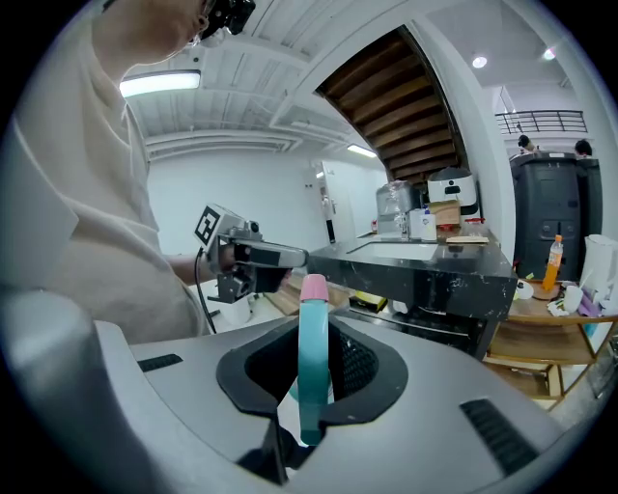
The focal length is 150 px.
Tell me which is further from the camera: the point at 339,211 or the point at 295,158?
the point at 339,211

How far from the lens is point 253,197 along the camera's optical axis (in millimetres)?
2229

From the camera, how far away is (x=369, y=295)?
3.587 ft

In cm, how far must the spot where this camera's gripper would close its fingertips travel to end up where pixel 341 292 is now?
149.3

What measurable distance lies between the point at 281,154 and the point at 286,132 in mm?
442

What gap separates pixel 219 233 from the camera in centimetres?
19.9

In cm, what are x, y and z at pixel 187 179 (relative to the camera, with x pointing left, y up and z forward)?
(185.9, 98.2, 164.2)

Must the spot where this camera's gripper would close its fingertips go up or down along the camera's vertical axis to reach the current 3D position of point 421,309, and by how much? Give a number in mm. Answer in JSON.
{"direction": "down", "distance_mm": 359}

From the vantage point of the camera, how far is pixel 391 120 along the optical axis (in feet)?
4.76

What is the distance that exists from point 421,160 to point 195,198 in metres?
3.56

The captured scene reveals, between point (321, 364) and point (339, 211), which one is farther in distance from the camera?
point (339, 211)

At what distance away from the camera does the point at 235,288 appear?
217mm

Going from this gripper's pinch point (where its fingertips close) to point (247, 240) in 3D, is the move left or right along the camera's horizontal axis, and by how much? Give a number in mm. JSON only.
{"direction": "left", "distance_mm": 104}

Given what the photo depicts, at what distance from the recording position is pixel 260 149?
2194 millimetres

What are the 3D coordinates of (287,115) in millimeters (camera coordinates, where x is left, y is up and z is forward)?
(422, 2040, 1799)

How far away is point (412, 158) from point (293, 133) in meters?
2.08

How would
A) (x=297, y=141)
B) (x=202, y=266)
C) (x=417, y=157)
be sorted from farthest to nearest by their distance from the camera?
(x=297, y=141), (x=417, y=157), (x=202, y=266)

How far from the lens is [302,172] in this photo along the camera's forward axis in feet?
9.07

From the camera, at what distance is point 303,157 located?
2760mm

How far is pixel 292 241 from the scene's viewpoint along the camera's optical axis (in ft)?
8.74

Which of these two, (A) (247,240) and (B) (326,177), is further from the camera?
(B) (326,177)

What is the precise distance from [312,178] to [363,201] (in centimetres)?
175.0

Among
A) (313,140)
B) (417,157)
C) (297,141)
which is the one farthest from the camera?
(313,140)

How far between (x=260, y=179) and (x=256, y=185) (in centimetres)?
13.0

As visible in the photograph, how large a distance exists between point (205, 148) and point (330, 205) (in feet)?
8.15

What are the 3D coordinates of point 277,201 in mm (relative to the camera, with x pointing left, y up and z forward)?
(651, 806, 2481)

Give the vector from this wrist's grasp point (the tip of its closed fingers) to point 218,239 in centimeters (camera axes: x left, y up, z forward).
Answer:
(13.8, 6.4, 9.2)
